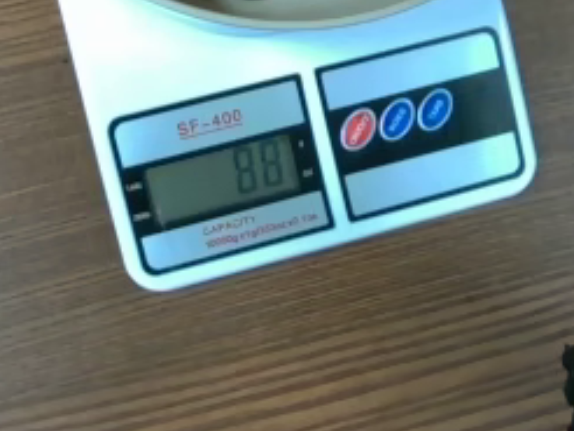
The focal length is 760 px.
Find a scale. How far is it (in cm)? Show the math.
Location: (295, 143)
Edges: (90, 121), (505, 19)
Size in pixels = sqrt((505 - 90)**2 + (121 - 19)**2) = 427 px
True size ~ 15.0 cm
Depth = focal length * true size / size in pixels = 760 * 15.0 / 427 = 26.7 cm
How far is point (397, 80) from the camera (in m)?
0.27
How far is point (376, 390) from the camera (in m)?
0.28
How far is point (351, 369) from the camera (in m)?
0.28
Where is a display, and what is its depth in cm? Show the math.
Location: (222, 180)
Edges: (150, 200), (294, 162)
Size in pixels = sqrt((294 - 150)**2 + (200 - 162)**2) = 149 px
True size ~ 5.1 cm
Depth = focal length * true size / size in pixels = 760 * 5.1 / 149 = 26.0 cm
